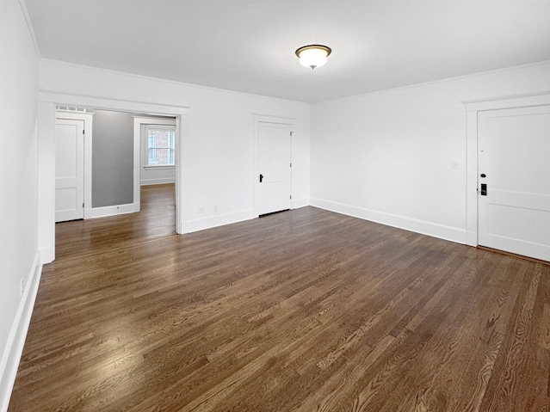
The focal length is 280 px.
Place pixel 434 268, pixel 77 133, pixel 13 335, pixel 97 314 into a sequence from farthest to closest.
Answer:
pixel 77 133, pixel 434 268, pixel 97 314, pixel 13 335

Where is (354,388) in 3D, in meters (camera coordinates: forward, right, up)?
(1.70, 0.49, -1.12)

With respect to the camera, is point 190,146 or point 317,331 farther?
point 190,146

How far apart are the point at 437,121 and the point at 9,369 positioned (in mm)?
5705

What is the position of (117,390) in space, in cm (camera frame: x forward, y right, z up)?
(167, -95, -111)

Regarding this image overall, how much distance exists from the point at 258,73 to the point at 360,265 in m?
3.12

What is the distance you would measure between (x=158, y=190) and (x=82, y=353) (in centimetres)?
868

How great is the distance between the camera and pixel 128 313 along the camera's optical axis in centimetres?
250

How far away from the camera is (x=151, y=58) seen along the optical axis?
3.49 m

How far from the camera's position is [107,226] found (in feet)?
17.6

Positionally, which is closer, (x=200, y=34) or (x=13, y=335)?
(x=13, y=335)

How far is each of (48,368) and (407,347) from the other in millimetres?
2508

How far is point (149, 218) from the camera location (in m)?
6.02

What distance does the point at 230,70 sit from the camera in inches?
156

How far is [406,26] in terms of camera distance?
259cm

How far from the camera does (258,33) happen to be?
2784 millimetres

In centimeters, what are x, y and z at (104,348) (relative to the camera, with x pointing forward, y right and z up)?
(204, -125, -105)

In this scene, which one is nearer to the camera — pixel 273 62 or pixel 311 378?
pixel 311 378

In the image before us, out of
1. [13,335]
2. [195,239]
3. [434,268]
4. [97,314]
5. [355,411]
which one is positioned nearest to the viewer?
[355,411]

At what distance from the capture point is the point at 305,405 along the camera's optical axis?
1.58m

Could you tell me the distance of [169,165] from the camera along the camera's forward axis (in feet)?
38.6

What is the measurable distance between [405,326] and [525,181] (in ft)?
10.1

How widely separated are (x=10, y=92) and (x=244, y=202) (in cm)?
417
